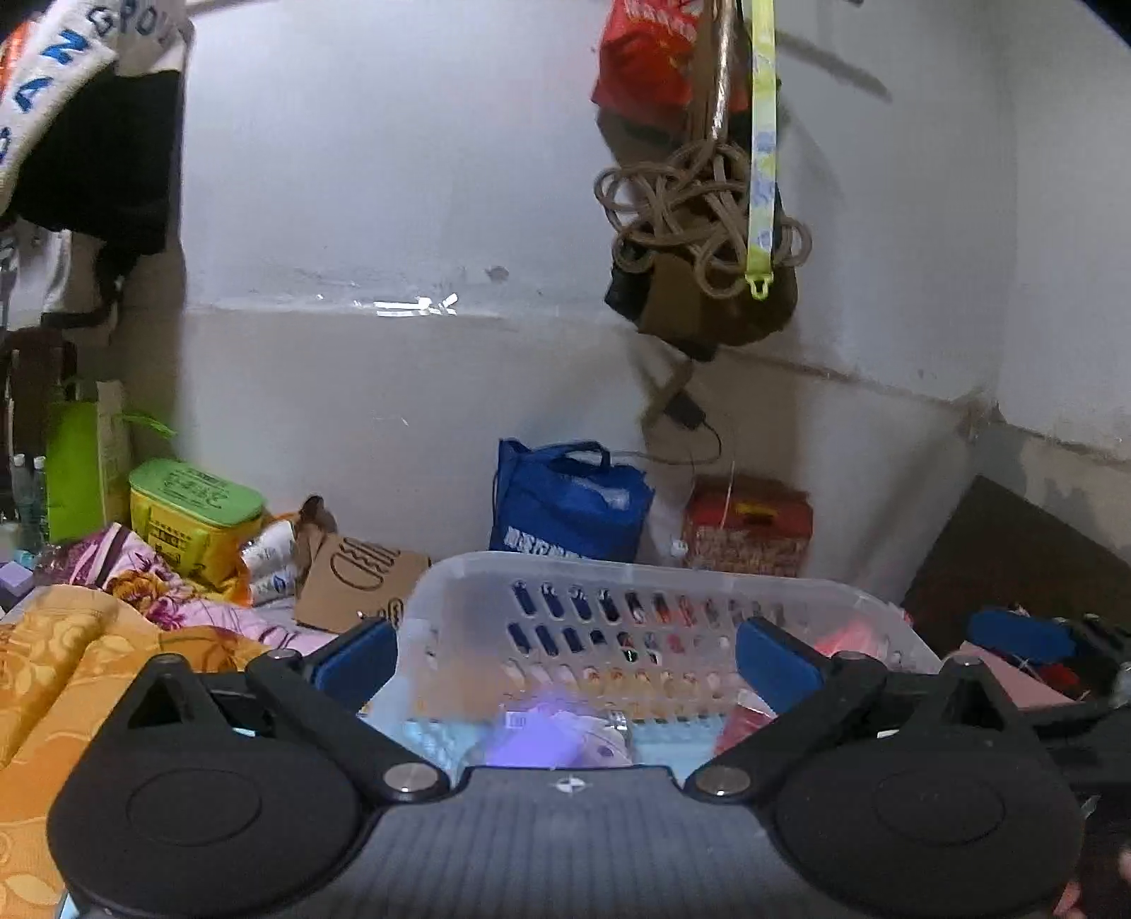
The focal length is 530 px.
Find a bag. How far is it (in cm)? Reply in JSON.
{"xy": [559, 505], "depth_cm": 82.4}
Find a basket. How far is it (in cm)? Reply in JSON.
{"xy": [496, 630], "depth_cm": 29.8}
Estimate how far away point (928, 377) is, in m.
0.949
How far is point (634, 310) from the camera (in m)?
0.687
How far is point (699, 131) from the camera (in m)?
0.574
